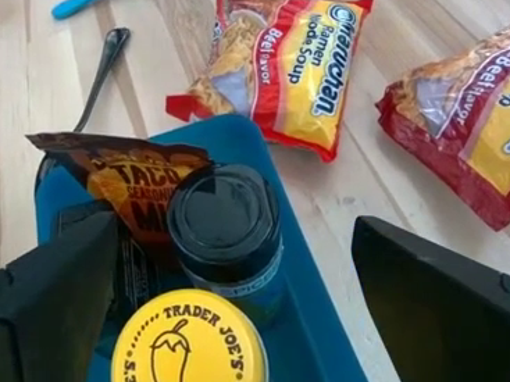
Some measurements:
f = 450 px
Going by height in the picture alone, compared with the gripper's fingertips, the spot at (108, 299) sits lower.
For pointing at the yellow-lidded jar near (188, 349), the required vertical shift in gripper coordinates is down.
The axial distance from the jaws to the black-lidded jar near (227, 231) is 5.2 cm.
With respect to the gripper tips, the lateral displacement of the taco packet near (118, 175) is 4.6 cm left.
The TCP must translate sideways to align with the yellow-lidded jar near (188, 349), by 1.3 cm left.
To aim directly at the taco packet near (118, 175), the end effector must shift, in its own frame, down.
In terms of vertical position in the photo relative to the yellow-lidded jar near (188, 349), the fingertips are further up.
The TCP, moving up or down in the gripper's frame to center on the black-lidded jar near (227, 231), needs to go 2.9 cm down.
